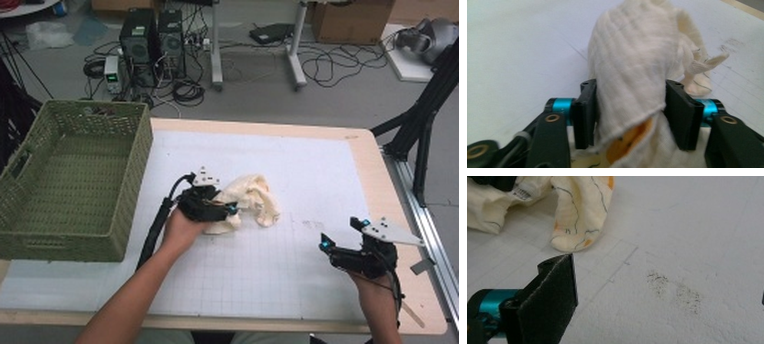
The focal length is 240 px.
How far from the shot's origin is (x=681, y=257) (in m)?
0.21

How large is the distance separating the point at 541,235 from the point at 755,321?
0.21 metres

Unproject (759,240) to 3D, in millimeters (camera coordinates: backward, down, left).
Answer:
(-218, -19, -141)

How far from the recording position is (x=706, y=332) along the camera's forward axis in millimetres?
160

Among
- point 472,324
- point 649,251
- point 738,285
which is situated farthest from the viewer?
point 649,251

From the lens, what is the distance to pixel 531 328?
0.237 ft

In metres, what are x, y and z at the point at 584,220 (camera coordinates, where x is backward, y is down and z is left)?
(-0.238, -0.039, 0.030)

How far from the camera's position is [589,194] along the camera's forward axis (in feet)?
0.77

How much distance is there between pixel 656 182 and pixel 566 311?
260 millimetres

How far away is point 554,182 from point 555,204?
5.6 cm

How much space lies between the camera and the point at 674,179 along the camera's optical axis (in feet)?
1.04

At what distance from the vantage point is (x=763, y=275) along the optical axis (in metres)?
0.19

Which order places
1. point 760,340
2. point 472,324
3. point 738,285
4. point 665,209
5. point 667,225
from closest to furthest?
point 472,324
point 760,340
point 738,285
point 667,225
point 665,209

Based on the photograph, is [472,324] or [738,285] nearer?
[472,324]

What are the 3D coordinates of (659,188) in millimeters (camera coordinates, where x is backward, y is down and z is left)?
(-302, -92, -58)

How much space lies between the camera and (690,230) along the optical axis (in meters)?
0.24

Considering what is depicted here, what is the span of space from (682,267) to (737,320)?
0.06 metres

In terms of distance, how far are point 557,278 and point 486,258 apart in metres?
0.18

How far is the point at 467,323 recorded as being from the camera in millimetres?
65

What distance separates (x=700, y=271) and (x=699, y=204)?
0.10 meters

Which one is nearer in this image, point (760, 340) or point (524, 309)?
point (524, 309)

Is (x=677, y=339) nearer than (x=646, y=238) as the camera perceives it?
Yes

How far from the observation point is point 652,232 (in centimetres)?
24.2
